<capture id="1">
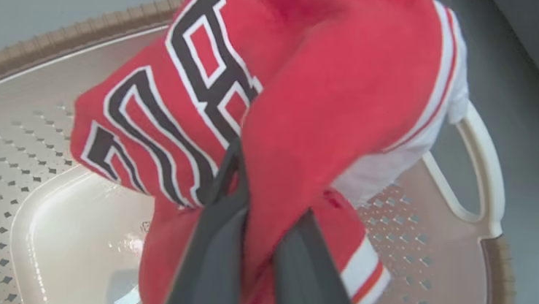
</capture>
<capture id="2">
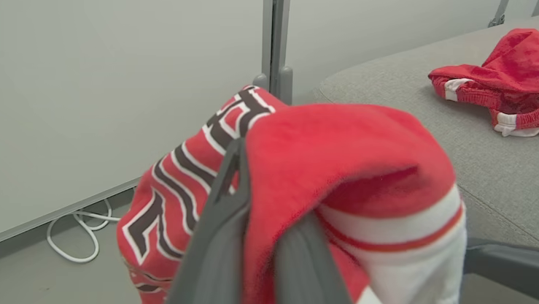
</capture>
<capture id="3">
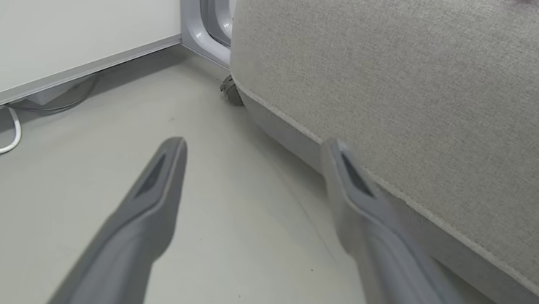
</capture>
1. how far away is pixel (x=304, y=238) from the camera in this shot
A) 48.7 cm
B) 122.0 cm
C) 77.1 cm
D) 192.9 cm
A)
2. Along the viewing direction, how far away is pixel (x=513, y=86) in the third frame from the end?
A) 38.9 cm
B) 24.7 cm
A)
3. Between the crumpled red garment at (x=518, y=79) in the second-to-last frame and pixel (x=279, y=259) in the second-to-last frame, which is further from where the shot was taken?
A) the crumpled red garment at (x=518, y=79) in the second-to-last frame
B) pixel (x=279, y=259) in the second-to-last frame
A)
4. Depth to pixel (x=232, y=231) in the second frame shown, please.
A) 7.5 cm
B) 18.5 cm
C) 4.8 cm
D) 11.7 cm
A)
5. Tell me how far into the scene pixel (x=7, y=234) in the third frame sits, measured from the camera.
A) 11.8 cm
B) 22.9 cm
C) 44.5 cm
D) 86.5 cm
C)
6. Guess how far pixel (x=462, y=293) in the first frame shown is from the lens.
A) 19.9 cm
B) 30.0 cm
A)
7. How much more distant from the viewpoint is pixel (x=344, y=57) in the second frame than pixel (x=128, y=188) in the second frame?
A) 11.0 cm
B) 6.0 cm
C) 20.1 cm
C)
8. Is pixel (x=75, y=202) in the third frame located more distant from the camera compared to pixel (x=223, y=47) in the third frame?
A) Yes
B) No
B)
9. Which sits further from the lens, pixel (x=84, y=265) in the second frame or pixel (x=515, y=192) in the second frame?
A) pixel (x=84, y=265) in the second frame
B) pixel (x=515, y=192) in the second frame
A)
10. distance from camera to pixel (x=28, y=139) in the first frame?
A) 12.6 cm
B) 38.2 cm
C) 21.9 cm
C)
